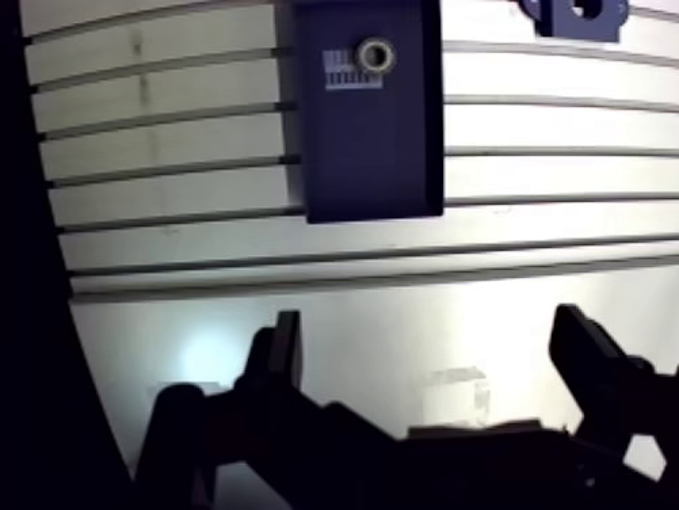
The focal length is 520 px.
The flat dark-blue tray at pixel x=369, y=156 sits 47 cm from the camera.
Of the spot at pixel x=598, y=271 and the bearing at pixel x=376, y=56, the lower depth value goes to the bearing at pixel x=376, y=56.
Measured point to point, the bearing at pixel x=376, y=56 and the flat dark-blue tray at pixel x=369, y=156 are 9 cm apart.
From where the picture was taken, the spot at pixel x=320, y=323 is about 53 cm away.
The spot at pixel x=605, y=214 lies at roughly 51 cm from the camera.
